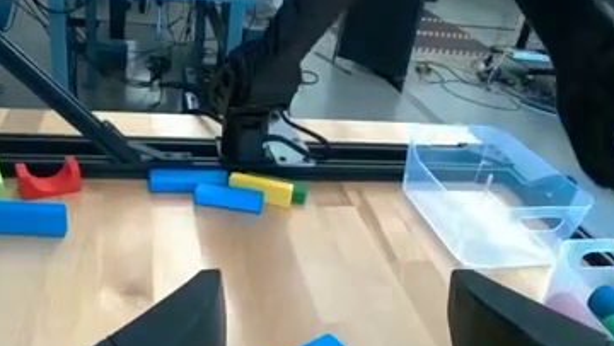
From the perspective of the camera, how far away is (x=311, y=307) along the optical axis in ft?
1.619

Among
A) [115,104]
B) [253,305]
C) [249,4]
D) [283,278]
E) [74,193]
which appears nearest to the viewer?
[253,305]

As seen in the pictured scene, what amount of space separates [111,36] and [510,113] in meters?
2.486

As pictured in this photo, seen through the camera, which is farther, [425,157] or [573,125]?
[425,157]

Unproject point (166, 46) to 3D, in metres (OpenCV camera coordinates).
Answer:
(-0.741, -0.658, 2.912)

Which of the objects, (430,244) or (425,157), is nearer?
(430,244)

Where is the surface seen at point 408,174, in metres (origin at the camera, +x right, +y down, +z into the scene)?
(0.126, 0.003, 0.702)

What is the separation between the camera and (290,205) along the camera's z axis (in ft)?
2.102

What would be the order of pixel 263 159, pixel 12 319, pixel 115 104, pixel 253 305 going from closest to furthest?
pixel 12 319 < pixel 253 305 < pixel 263 159 < pixel 115 104

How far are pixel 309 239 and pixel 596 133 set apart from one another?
1.149ft

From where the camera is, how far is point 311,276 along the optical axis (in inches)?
20.91

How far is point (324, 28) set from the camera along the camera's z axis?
1.771 feet

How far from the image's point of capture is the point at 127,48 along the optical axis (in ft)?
9.579

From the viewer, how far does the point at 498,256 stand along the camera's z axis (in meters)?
0.595

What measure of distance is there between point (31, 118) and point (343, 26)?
3.235 metres

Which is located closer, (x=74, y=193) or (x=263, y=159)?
(x=74, y=193)

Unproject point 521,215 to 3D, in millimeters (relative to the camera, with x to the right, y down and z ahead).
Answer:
(219, 44, 576)

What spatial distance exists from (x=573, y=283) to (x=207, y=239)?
353 mm

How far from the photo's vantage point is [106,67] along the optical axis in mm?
2875

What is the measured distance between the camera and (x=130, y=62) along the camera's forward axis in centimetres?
291.9

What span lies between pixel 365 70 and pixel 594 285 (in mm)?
3435

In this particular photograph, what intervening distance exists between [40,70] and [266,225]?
0.289m

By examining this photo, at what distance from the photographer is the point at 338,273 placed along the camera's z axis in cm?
54.3
